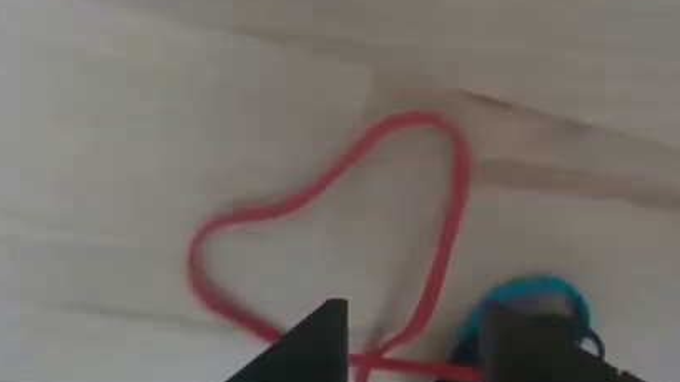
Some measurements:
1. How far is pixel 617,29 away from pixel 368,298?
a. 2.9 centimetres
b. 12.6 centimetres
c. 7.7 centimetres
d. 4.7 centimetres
c
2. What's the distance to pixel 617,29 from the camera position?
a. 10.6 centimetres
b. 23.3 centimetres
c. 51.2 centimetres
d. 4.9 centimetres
a
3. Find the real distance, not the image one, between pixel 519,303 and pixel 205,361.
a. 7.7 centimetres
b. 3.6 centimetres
a
